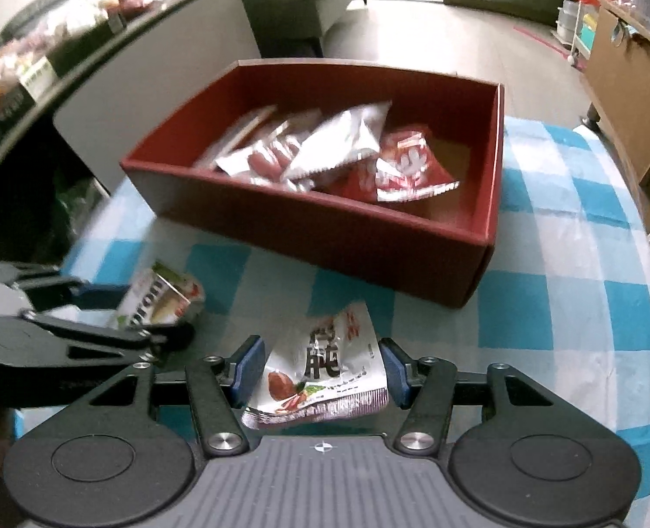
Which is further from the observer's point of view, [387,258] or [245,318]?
[245,318]

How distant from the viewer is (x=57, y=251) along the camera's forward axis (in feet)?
1.303

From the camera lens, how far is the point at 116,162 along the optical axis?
17.63 inches

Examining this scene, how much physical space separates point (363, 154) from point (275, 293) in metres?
0.110

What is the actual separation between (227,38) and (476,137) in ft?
2.222

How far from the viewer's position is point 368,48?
98.3cm

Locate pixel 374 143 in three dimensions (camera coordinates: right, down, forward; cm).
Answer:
(3.2, -7.7, 19.7)

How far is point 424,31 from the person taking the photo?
1.029 metres

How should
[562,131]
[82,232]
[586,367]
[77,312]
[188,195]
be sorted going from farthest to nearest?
[82,232], [562,131], [77,312], [188,195], [586,367]

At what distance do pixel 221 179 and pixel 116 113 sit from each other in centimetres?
41.4

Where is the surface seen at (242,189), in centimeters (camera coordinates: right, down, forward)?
(-4.9, -4.4, 18.5)

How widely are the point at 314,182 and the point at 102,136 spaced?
0.426 m

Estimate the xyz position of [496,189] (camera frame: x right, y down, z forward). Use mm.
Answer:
(92, -40, 154)

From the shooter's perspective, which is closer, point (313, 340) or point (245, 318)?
point (313, 340)

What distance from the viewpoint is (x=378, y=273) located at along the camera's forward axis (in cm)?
20.1

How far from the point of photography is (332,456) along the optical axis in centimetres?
5.3

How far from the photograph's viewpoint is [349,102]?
299 mm

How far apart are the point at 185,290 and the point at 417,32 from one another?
1341 mm

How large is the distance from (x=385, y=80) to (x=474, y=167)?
0.113 meters

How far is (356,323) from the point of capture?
0.448 feet

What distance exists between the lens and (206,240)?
259 millimetres

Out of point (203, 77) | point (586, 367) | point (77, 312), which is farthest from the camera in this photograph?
point (203, 77)

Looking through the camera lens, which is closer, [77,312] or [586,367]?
[586,367]
